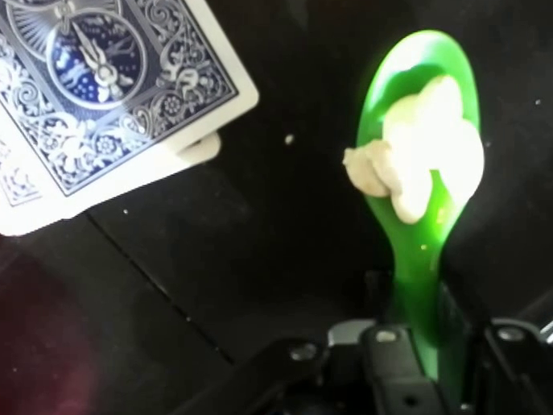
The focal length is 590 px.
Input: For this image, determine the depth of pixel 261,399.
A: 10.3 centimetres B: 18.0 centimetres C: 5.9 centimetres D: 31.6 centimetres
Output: A
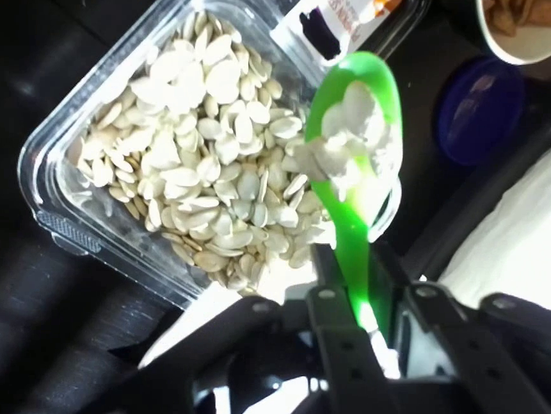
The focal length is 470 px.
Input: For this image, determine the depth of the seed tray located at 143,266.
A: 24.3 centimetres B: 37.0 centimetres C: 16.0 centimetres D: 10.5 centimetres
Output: A
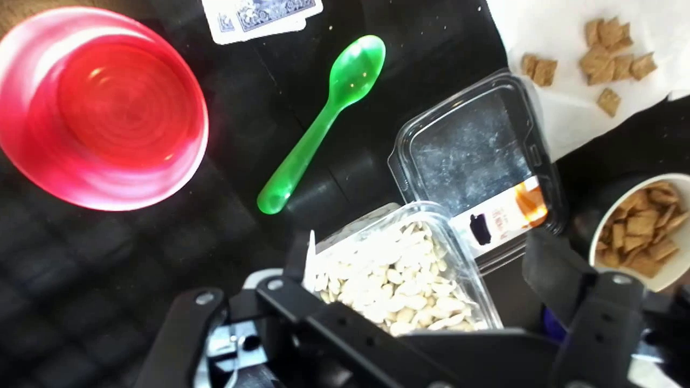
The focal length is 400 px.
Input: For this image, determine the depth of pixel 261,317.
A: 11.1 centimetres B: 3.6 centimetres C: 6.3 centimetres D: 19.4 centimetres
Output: A
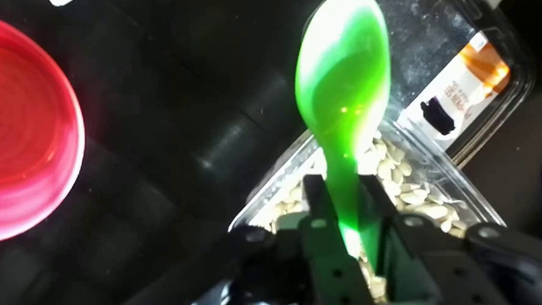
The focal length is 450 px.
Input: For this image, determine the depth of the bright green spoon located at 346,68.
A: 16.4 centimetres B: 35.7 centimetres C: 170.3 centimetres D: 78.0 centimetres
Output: A
